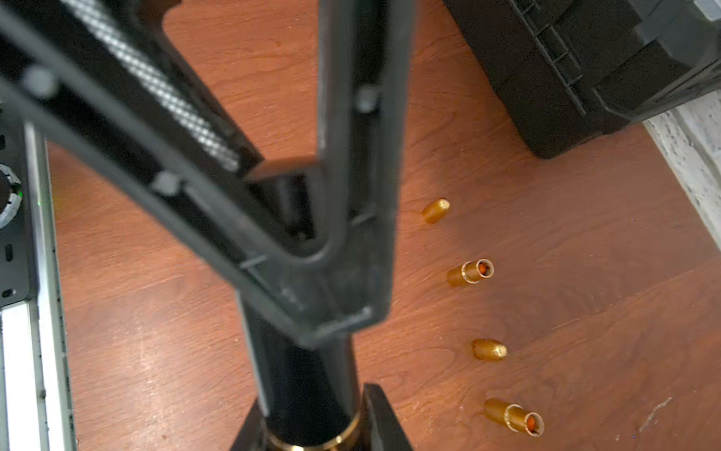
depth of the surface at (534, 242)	417 millimetres
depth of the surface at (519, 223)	420 millimetres
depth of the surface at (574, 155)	461 millimetres
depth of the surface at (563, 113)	377 millimetres
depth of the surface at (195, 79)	55 millimetres
